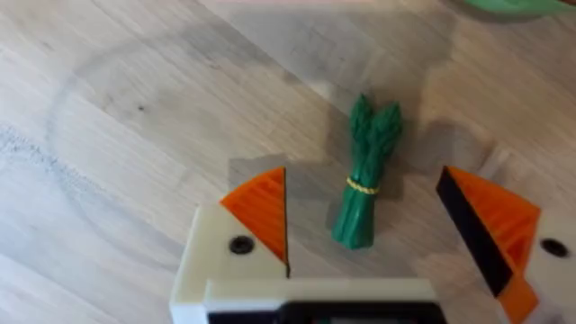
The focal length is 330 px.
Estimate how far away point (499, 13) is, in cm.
19.8
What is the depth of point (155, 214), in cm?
23.5
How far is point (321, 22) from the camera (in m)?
0.20
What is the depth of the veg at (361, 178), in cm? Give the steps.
Actual span ≈ 9.1 cm
Opposite edges: (345, 246), (378, 109)
Span in pixels = √((378 - 345)² + (246 - 109)²) = 141 px
Depth = focal length × actual span / span in pixels = 330 × 9.1 / 141 = 21.3 cm
